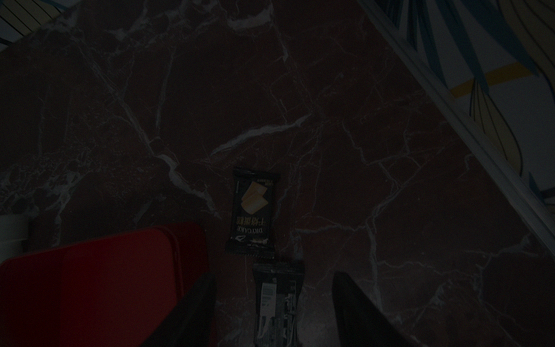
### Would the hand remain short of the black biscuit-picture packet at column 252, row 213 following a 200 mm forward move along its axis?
No

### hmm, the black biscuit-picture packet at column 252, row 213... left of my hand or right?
left

